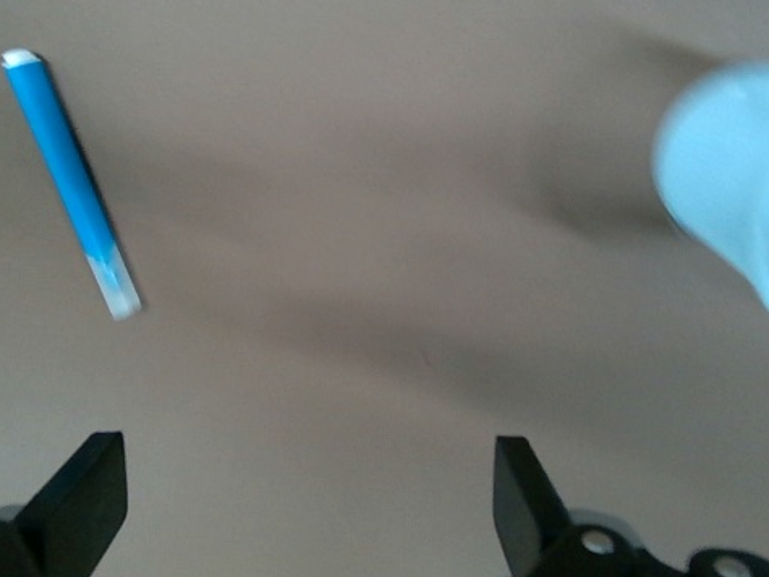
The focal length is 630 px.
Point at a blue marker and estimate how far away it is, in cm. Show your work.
Position in the image: (25, 70)
Edge pixels: (16, 49), (130, 314)
Size in the image = sqrt((130 - 16)**2 + (314 - 49)**2) = 288 px
Actual size ~ 13.5 cm
Distance = focal length * actual size / size in the image = 630 * 13.5 / 288 = 29.5 cm
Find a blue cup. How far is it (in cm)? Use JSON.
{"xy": [763, 151], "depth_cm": 20.1}
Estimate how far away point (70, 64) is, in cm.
28.3
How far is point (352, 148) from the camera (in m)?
0.286
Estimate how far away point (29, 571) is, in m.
0.100
